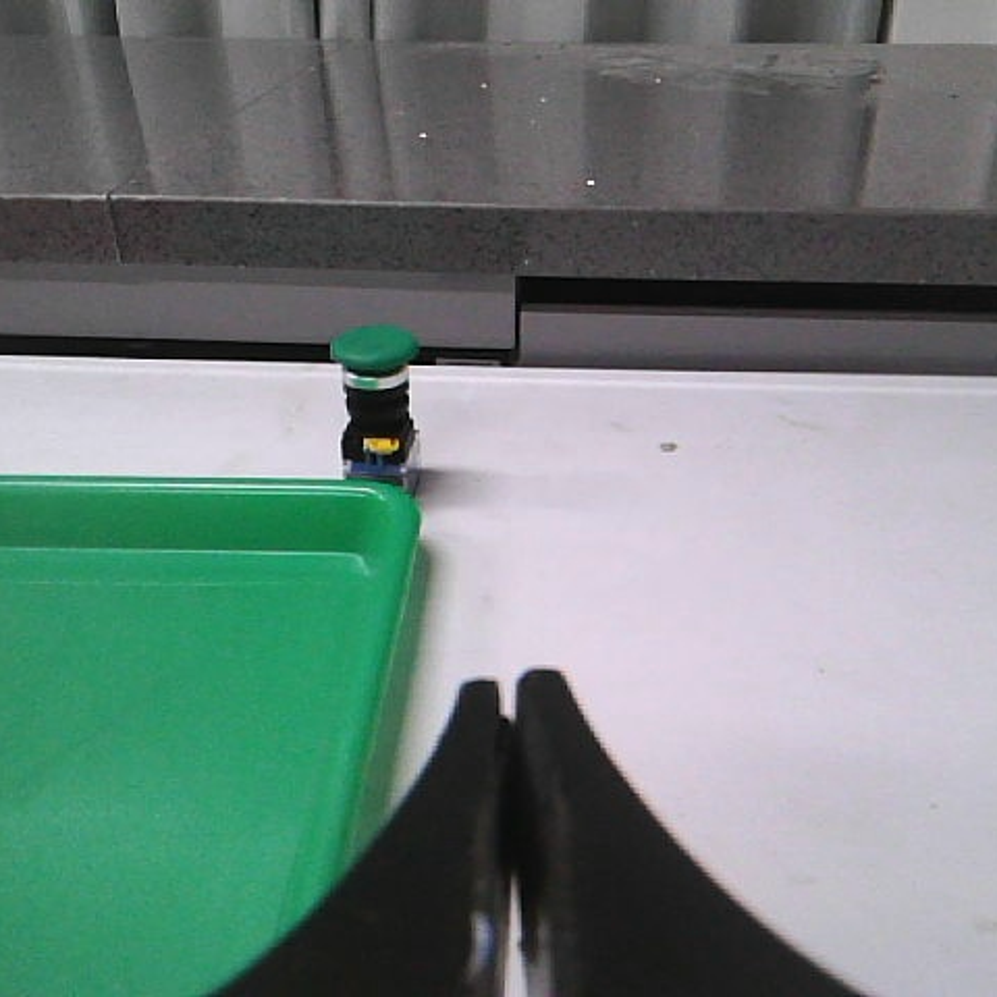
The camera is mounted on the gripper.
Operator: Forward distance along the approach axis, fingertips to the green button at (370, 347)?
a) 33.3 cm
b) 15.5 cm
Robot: a
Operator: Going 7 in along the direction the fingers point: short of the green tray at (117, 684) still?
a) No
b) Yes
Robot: b
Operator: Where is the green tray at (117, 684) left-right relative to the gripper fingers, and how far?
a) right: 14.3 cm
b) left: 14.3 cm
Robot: b
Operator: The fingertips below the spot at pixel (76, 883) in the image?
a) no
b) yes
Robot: a
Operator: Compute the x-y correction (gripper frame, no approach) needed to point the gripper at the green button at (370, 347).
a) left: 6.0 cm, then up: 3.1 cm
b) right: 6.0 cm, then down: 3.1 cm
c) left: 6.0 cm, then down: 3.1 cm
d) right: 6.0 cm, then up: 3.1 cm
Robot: c
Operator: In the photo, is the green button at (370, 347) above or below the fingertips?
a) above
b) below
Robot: a
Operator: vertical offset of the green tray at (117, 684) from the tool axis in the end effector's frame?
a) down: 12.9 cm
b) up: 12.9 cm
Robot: a
